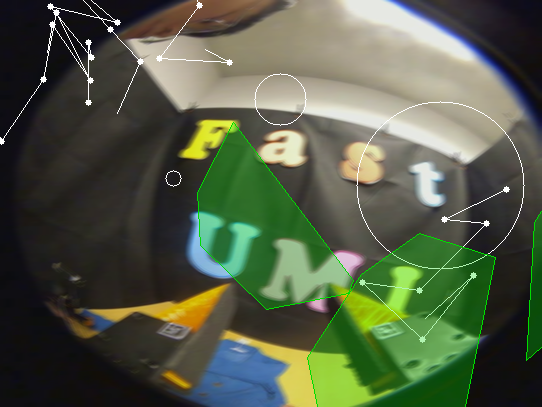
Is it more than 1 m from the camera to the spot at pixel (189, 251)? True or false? false
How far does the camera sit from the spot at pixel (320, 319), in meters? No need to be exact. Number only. 0.58
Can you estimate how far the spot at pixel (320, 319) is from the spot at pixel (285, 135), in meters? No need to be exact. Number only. 1.02
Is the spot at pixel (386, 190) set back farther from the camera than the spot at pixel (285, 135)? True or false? false
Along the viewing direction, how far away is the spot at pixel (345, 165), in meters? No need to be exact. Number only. 0.78
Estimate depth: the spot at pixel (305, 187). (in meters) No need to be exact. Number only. 0.78
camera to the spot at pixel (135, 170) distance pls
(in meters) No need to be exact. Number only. 0.83
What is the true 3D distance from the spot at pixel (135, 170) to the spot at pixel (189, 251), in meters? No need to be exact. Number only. 0.64
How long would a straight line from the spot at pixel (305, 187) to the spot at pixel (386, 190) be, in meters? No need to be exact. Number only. 0.38
